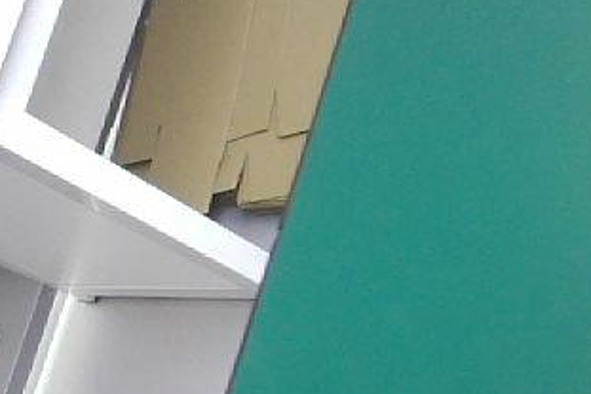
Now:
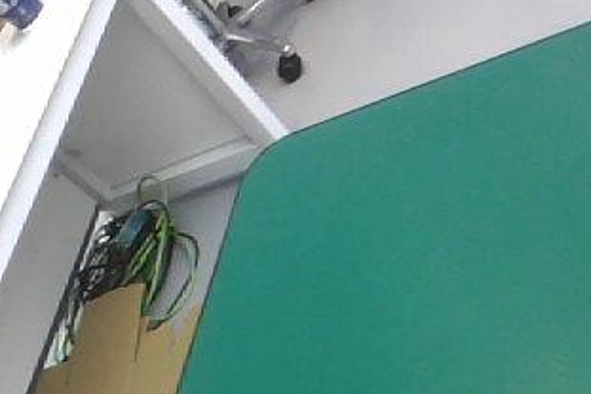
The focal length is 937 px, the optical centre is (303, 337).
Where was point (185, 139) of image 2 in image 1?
out of view
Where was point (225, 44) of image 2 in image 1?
out of view
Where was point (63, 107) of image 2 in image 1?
out of view
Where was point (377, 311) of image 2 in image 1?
out of view
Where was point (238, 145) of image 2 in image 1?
out of view
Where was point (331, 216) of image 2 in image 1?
out of view
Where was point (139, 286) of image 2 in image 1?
out of view
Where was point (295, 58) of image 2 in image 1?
out of view
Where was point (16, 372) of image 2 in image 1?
out of view
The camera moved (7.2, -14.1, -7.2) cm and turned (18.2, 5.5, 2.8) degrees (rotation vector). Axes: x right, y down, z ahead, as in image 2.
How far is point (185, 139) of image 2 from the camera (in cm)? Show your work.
In image 1: out of view, so can't triangulate
Depth by eye: about 212.7 cm
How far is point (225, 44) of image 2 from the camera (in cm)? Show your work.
In image 1: out of view, so can't triangulate
Depth by eye: about 247.2 cm
